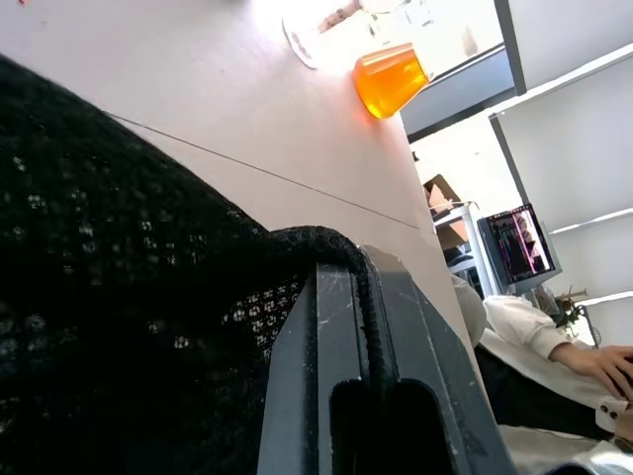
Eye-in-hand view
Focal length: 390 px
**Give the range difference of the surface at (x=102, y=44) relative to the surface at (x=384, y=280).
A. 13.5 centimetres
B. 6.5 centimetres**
A. 13.5 centimetres

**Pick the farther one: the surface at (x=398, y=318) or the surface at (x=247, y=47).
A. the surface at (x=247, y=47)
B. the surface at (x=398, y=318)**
A. the surface at (x=247, y=47)

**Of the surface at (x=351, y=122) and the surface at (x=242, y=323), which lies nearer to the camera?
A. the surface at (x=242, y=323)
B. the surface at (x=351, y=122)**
A. the surface at (x=242, y=323)

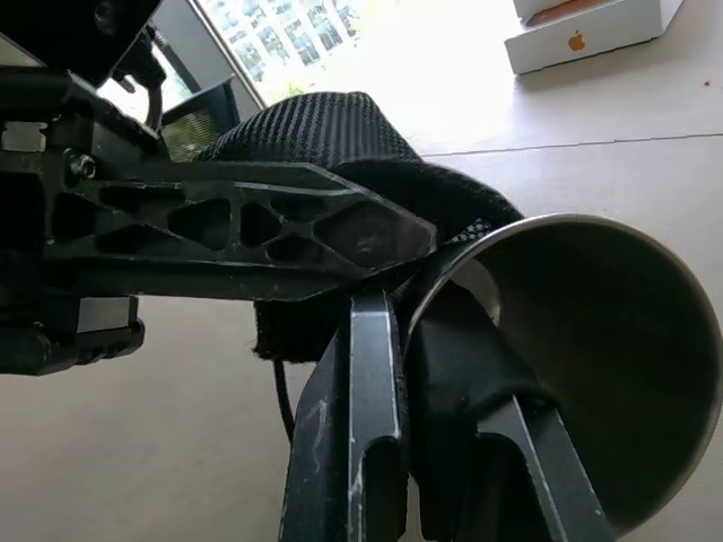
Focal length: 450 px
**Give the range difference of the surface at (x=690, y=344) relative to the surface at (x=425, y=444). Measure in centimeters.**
2.0 centimetres.

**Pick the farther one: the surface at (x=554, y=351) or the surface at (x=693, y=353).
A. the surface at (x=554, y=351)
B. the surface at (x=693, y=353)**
A. the surface at (x=554, y=351)

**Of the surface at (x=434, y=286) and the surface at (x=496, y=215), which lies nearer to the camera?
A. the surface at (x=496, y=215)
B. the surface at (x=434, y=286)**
B. the surface at (x=434, y=286)

